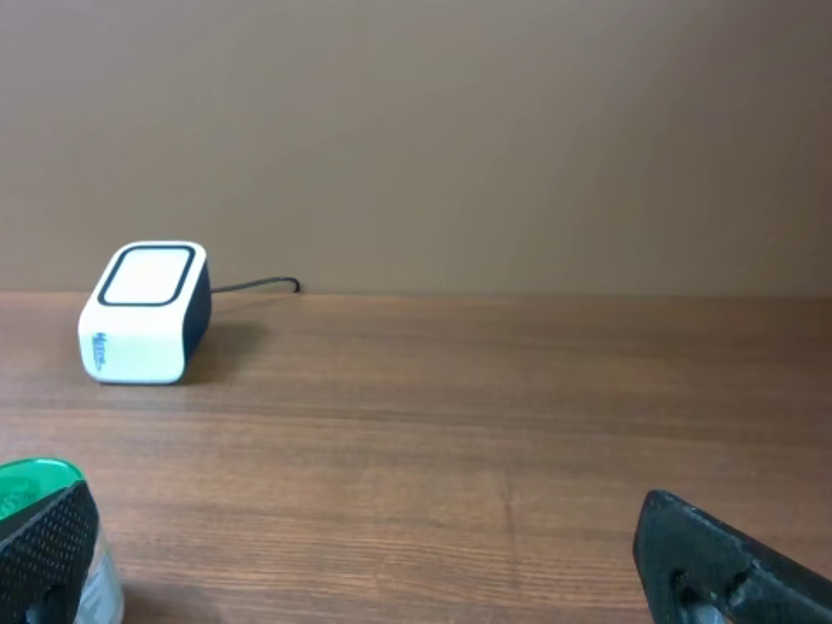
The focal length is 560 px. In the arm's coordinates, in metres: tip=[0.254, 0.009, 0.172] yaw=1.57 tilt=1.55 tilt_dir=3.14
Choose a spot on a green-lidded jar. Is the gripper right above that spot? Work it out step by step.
Green-lidded jar: pixel (11, 486)
Where the gripper would land: below the picture
Offset right in the picture ≈ -0.160 m
Offset up in the picture ≈ 0.119 m
Picture right, in the arm's axes = (cos(yaw), sin(yaw)) = (cos(1.57), sin(1.57)) = (0.001, 1.000)
Picture up, in the arm's axes = (-sin(yaw), cos(yaw)) = (-1.000, 0.001)
Move = offset right * picture right + offset up * picture up = -0.160 * (0.001, 1.000) + 0.119 * (-1.000, 0.001) = (-0.119, -0.160) m
Target = tip + move = (0.254, 0.009) + (-0.119, -0.160) = (0.135, -0.151) m
Distance to move = sqrt((-0.119)^2 + (-0.160)^2) = 0.199 m
Lined up (within 0.02 m)? 0.199 >= 0.02, so no
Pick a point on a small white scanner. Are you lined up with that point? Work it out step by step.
Small white scanner: pixel (146, 312)
Where the gripper would land: below the picture
Offset right in the picture ≈ -0.186 m
Offset up in the picture ≈ 0.347 m
Picture right, in the arm's axes = (cos(yaw), sin(yaw)) = (cos(1.57), sin(1.57)) = (0.001, 1.000)
Picture up, in the arm's axes = (-sin(yaw), cos(yaw)) = (-1.000, 0.001)
Move = offset right * picture right + offset up * picture up = -0.186 * (0.001, 1.000) + 0.347 * (-1.000, 0.001) = (-0.347, -0.186) m
Target = tip + move = (0.254, 0.009) + (-0.347, -0.186) = (-0.093, -0.177) m
Distance to move = sqrt((-0.347)^2 + (-0.186)^2) = 0.394 m
Lined up (within 0.02 m)? 0.394 >= 0.02, so no
